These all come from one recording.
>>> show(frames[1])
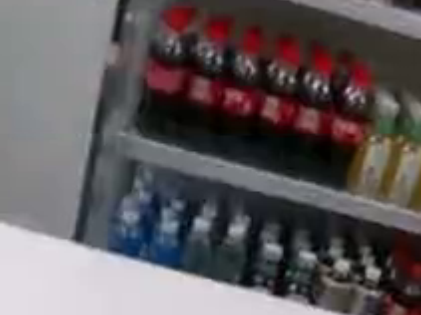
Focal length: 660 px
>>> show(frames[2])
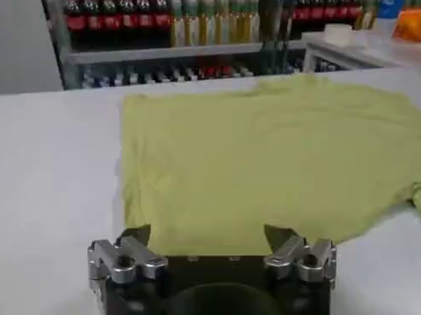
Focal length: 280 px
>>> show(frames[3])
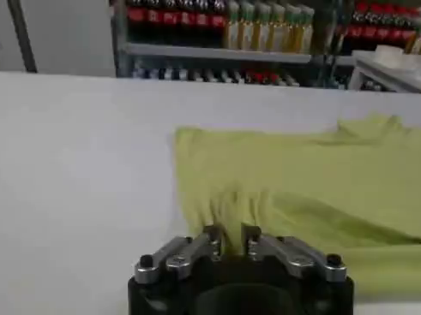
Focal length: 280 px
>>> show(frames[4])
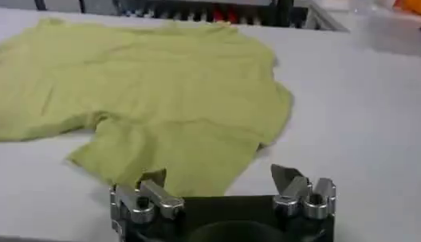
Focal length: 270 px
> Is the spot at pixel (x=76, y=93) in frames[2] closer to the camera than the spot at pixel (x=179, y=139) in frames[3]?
No.
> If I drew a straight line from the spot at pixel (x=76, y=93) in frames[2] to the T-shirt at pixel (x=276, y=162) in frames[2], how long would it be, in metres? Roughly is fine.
0.5
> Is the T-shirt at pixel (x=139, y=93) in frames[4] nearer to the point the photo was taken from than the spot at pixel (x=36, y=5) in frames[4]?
Yes.
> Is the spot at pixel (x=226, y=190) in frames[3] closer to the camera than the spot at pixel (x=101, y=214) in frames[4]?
No.
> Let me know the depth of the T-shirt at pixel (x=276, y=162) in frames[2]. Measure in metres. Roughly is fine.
0.4
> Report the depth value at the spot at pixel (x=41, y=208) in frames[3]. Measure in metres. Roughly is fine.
0.3
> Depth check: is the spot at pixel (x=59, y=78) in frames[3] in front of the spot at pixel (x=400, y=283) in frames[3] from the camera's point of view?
No.
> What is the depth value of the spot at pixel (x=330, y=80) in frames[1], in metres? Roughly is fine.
1.3
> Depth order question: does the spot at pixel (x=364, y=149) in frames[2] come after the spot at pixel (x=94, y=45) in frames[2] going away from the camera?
No.
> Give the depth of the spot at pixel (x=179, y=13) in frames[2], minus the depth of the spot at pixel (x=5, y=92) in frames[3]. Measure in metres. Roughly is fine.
0.7
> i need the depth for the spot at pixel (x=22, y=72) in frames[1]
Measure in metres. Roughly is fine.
1.9
